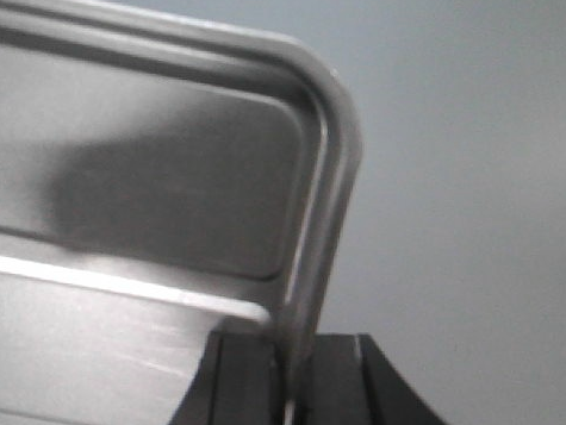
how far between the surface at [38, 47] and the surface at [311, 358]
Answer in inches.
3.1 inches
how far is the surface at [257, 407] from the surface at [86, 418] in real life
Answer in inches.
2.5 inches
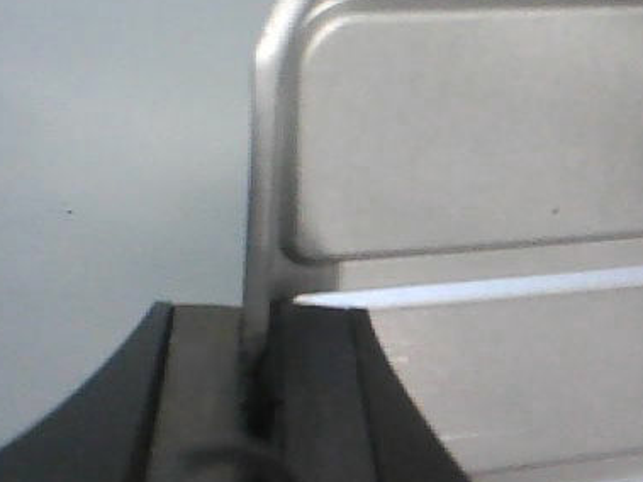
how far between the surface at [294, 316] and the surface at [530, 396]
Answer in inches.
3.5 inches
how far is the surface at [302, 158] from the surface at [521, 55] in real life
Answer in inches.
1.9 inches
